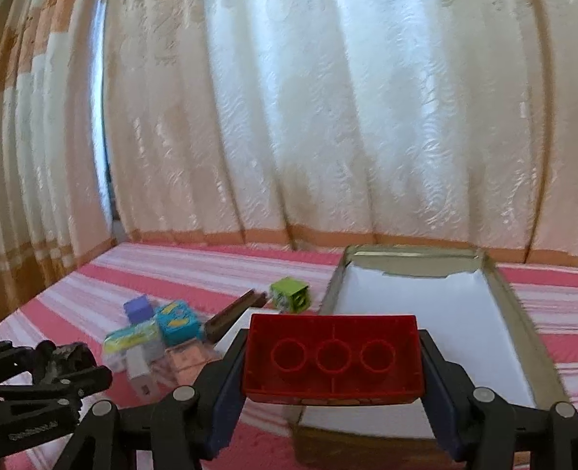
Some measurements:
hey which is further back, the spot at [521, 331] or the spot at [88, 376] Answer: Between the spot at [521, 331] and the spot at [88, 376], the more distant from the lens is the spot at [521, 331].
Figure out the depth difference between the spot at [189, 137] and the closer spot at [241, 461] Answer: Measured from the camera, the spot at [189, 137] sits behind the spot at [241, 461] by 35.0cm.
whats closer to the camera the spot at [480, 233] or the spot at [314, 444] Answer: In the depth comparison of the spot at [480, 233] and the spot at [314, 444], the closer one is the spot at [314, 444].
